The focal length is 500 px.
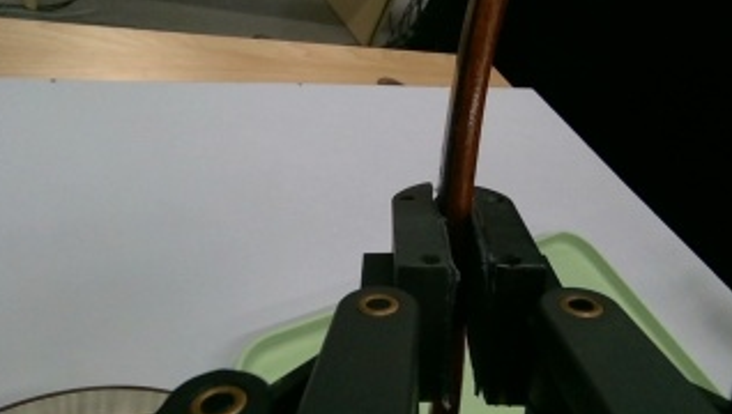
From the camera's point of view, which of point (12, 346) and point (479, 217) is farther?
point (12, 346)

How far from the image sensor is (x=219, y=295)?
303mm

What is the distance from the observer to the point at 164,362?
266 mm

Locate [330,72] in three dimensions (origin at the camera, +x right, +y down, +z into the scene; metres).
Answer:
(-0.038, -0.149, 0.563)

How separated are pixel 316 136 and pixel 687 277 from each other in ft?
1.48

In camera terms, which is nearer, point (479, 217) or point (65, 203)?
point (479, 217)

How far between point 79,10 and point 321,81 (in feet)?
3.96

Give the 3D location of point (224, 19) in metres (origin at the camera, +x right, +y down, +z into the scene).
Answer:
(-0.457, -0.610, 1.673)

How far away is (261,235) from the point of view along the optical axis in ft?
1.13

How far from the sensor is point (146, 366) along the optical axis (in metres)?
0.26

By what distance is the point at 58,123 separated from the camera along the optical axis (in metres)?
0.34

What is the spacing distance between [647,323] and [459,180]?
0.45 meters

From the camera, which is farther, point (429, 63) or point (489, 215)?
point (429, 63)

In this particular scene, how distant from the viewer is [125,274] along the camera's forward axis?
0.29m

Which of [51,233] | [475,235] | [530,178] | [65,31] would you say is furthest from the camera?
[530,178]

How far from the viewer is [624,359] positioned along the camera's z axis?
6.0 cm

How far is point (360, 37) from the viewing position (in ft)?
6.77

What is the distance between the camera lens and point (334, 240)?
37.1cm

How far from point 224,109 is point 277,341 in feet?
0.69

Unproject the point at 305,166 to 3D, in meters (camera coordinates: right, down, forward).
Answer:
(-0.049, -0.032, 0.411)

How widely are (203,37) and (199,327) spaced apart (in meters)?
0.32

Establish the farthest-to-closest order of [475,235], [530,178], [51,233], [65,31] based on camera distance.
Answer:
[530,178] > [65,31] > [51,233] > [475,235]

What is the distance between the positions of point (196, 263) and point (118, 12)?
4.716 feet
